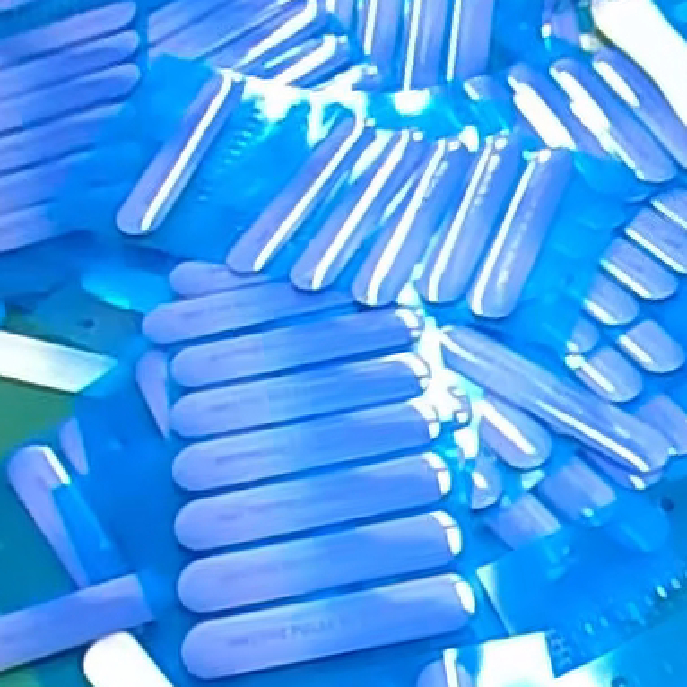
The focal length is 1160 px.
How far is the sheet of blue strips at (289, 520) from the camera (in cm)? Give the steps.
Endpoints: (174, 588), (461, 530)
Real span ≈ 5.7 cm
Apparent span = √((461 − 174)² + (588 − 530)²) = 293 px
Depth = focal length × real span / apparent span = 1160 × 5.7 / 293 = 22.6 cm
